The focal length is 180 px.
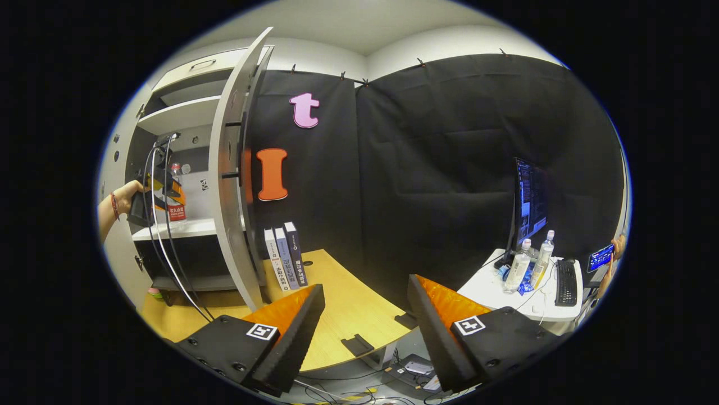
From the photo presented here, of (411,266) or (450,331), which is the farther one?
(411,266)

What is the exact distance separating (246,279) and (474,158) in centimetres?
91.4

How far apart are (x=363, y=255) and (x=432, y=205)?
0.69 metres

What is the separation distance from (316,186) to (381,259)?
67.8 cm

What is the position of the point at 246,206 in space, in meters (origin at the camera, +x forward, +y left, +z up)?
(0.398, 0.299, 0.001)

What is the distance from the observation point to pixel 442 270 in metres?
0.83

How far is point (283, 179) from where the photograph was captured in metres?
0.92

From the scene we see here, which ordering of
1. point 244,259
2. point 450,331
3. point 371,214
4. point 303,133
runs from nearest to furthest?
point 450,331 < point 244,259 < point 303,133 < point 371,214

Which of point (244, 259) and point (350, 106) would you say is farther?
point (350, 106)

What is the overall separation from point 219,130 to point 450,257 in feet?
3.27

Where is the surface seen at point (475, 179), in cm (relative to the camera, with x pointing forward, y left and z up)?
(67.0, -50.5, 13.7)

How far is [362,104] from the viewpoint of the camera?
3.580ft

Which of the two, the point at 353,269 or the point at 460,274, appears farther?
the point at 353,269

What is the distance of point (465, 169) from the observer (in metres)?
0.69

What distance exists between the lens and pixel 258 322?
73 millimetres

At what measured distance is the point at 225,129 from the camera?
208 mm

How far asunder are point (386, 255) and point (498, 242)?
2.256 ft

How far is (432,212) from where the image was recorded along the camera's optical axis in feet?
2.79

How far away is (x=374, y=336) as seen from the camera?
407mm

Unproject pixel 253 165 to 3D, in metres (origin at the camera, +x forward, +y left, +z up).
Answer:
(0.804, 0.574, 0.253)

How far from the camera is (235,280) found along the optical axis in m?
0.22

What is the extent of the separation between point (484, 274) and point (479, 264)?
20.2 cm

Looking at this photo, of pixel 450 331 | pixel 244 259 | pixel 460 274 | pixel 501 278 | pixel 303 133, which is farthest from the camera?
pixel 303 133
